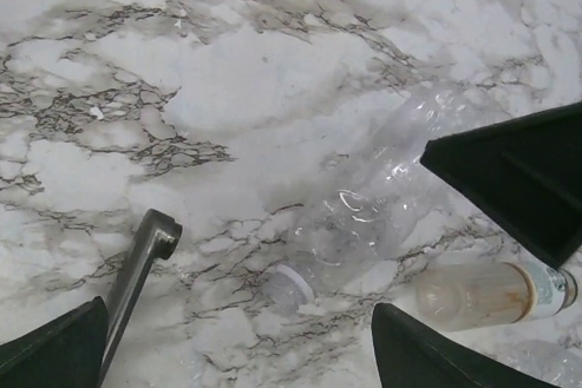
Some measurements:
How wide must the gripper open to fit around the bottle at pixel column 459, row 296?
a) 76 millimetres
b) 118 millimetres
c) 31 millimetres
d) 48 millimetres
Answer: d
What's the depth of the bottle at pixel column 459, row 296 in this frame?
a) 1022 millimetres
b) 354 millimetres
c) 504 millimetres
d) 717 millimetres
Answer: b
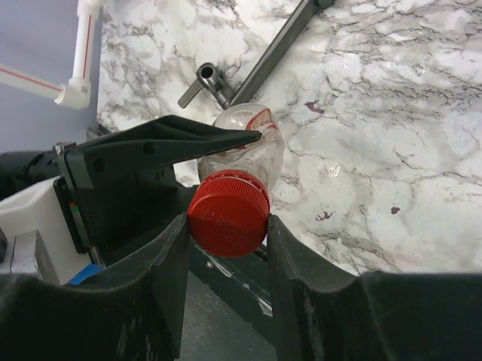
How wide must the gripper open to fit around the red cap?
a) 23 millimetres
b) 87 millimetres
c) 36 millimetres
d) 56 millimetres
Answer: c
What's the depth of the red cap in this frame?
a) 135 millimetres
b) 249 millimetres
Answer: a
